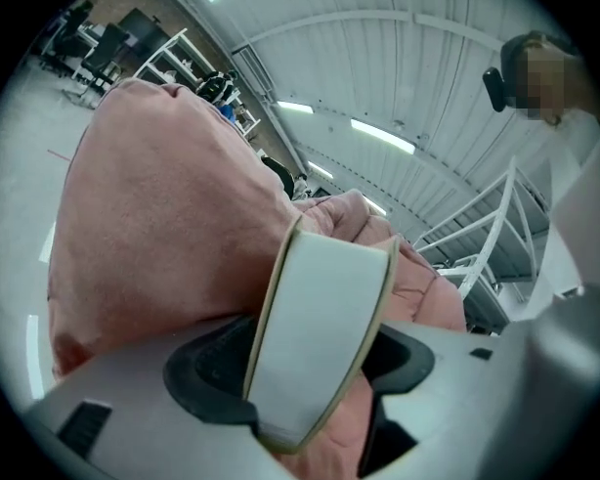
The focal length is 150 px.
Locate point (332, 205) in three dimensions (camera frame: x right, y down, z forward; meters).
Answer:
(0.091, -0.096, 0.402)

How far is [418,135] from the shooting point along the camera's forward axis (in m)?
1.689

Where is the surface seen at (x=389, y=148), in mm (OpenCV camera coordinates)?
(1808, -1889, 2455)

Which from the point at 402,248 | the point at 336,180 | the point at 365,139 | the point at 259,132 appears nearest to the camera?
the point at 402,248

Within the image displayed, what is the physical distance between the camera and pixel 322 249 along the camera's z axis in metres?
0.073

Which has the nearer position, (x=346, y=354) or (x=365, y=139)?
(x=346, y=354)

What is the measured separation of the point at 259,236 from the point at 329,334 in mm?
66

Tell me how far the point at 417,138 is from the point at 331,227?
282.4cm

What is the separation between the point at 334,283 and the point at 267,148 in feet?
17.660

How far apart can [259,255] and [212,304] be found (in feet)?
0.142

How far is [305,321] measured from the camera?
69 millimetres

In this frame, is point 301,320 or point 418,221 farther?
point 418,221

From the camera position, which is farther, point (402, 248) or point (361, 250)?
point (402, 248)

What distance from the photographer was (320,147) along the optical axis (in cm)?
441.9

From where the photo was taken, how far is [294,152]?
16.361 ft

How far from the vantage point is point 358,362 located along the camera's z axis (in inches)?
2.42

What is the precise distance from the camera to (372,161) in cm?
321.0

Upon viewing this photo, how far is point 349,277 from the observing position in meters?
0.069

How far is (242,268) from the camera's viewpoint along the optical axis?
81mm

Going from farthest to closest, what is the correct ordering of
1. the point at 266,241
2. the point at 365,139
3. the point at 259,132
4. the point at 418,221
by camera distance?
the point at 259,132 → the point at 418,221 → the point at 365,139 → the point at 266,241

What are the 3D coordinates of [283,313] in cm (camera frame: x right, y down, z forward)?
(-0.8, 3.8, 7.1)

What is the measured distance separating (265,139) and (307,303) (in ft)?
17.653

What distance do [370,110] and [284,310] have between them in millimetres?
3299
